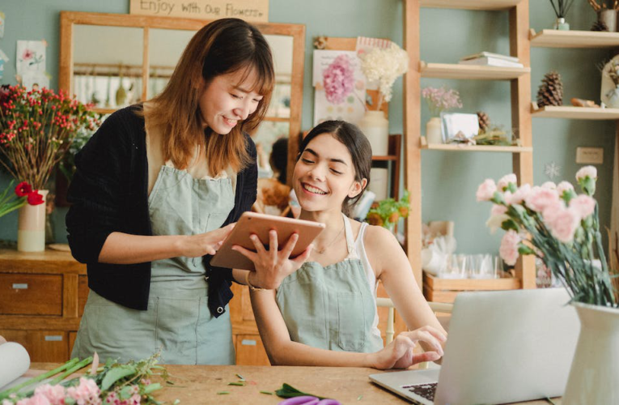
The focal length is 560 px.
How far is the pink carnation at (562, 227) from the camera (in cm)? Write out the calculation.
Endpoints: (570, 207), (557, 239)
True size ≈ 4.7 cm
Size in the image = sqrt((570 - 557)^2 + (239 - 207)^2) = 35 px
Depth = focal length * true size / size in the image = 560 * 4.7 / 35 = 75.2 cm
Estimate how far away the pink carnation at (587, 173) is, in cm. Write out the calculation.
Endpoints: (575, 174), (597, 171)
True size ≈ 3.5 cm
Size in the image = sqrt((597 - 575)^2 + (174 - 171)^2) = 22 px
Depth = focal length * true size / size in the image = 560 * 3.5 / 22 = 89.1 cm
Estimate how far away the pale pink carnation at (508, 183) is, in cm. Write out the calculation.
Endpoints: (496, 184), (517, 184)
True size ≈ 3.4 cm
Size in the image = 517 - 496 = 21 px
Depth = focal length * true size / size in the image = 560 * 3.4 / 21 = 90.7 cm
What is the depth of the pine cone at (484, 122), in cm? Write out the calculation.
Endpoints: (480, 111), (484, 132)
True size ≈ 11.9 cm
Size in the image = sqrt((484 - 480)^2 + (132 - 111)^2) = 21 px
Depth = focal length * true size / size in the image = 560 * 11.9 / 21 = 317.3 cm
